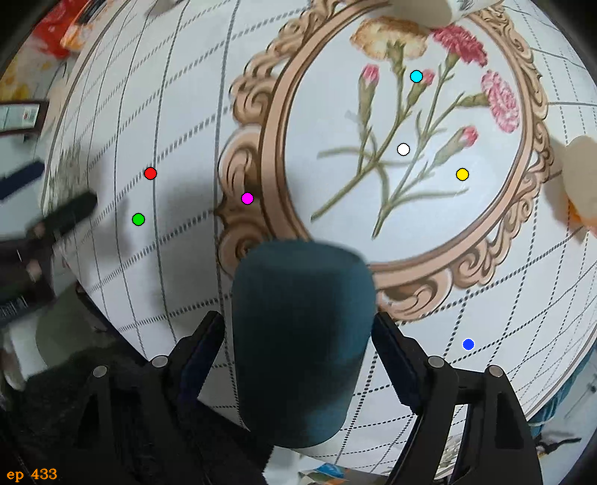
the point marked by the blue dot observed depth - 11 centimeters.
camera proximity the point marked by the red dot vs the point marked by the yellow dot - The point marked by the yellow dot.
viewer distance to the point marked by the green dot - 12 centimeters.
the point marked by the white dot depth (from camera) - 9 centimeters.
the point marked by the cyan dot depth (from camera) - 7 centimeters.
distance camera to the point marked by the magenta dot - 11 centimeters.
